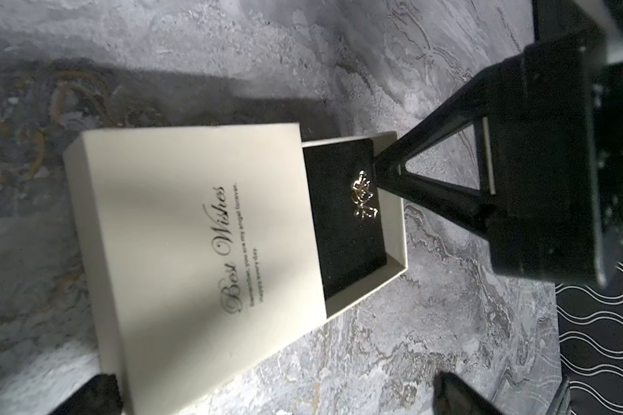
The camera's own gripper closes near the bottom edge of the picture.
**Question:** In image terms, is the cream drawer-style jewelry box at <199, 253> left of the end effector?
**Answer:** yes

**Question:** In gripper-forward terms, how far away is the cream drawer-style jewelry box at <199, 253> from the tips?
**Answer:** I'd say 0.024 meters.

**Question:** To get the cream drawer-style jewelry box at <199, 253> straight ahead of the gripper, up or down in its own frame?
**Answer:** You'd move up.

